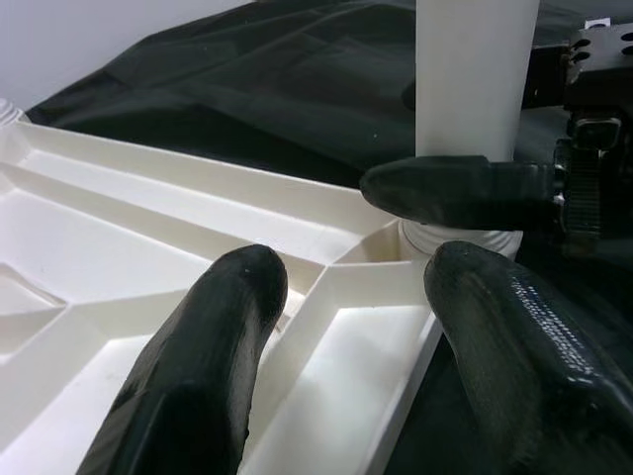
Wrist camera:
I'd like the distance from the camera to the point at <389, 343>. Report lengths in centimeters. In this image, the depth of the point at <389, 343> is roughly 17.4 centimeters.
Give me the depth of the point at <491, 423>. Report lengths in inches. Looking through the camera, the point at <491, 423> is about 2.8 inches away.
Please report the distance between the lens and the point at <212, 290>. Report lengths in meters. The distance from the camera to the point at <212, 290> is 0.074 meters.
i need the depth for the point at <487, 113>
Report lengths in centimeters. Seen from the camera, the point at <487, 113> lies at a depth of 13.5 centimeters.
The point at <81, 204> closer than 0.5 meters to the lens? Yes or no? Yes.
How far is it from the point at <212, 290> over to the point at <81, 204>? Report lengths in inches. As the crow flies, the point at <212, 290> to the point at <81, 204> is 11.1 inches.
